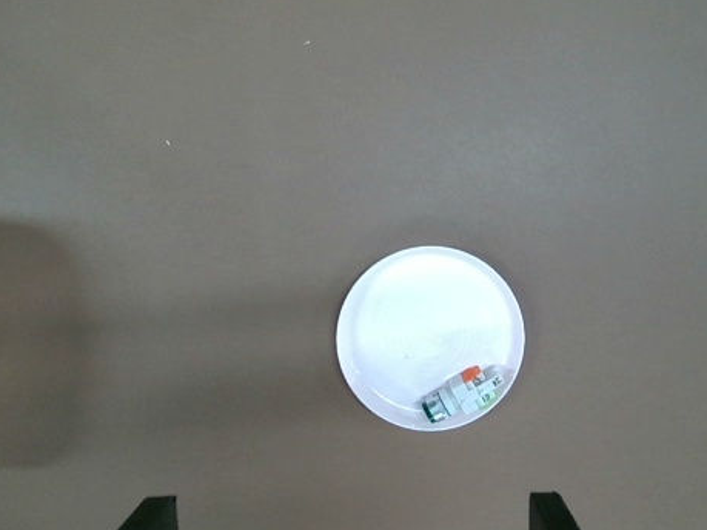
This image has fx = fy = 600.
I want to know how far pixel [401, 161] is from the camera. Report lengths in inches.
It's roughly 23.0 inches from the lens.

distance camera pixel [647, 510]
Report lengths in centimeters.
Roughly 59.0 centimeters from the viewpoint.

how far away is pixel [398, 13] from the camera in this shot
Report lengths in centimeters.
It's 57.4 centimeters away.

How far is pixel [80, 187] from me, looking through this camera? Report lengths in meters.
That's 0.611 meters.

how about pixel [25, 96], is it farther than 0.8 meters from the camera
No

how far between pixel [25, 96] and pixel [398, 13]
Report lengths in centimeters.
It's about 37.2 centimeters.

